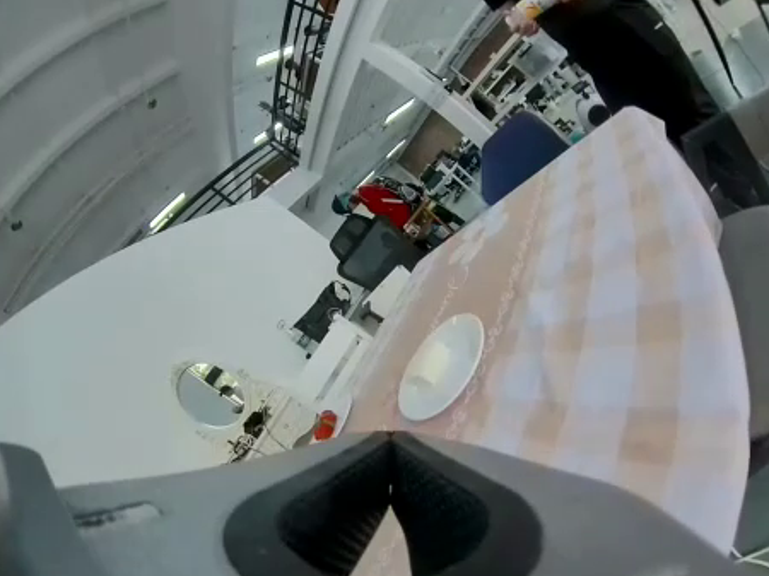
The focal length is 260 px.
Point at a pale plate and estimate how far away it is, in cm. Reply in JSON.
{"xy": [441, 366], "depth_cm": 31.1}
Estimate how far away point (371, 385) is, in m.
0.48
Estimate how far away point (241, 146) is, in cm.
413.7
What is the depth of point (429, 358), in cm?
34.8
